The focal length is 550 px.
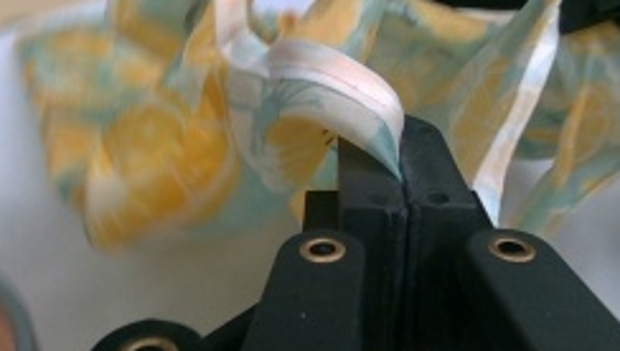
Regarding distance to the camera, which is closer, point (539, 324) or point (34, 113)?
point (539, 324)

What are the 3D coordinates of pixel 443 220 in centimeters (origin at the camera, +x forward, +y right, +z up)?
(8.0, 1.9, -0.6)

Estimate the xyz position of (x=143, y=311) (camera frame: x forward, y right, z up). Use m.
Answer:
(0.265, -0.077, -0.062)

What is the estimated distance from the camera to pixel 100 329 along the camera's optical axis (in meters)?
0.256

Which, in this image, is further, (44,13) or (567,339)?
(44,13)

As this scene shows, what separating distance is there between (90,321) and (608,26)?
0.258 meters

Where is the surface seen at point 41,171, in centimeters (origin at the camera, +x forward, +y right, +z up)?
(31.8, -15.1, 0.3)

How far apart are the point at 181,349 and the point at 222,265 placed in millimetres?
239

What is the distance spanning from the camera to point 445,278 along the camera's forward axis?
0.081 metres

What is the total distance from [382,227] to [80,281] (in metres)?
0.230

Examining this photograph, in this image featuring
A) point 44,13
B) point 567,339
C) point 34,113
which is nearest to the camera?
point 567,339

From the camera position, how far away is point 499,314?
0.061 m

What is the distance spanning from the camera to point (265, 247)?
0.309 meters

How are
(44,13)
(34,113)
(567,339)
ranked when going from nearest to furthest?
(567,339) → (34,113) → (44,13)

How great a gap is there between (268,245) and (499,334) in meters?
0.254

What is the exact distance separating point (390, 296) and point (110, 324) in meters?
0.209

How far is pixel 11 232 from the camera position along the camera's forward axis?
287mm

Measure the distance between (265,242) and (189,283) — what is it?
49 millimetres

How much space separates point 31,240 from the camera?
0.285 meters

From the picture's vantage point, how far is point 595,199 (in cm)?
39.9

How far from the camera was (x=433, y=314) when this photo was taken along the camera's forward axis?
82mm

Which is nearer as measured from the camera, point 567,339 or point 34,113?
point 567,339

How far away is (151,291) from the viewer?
27.3 cm
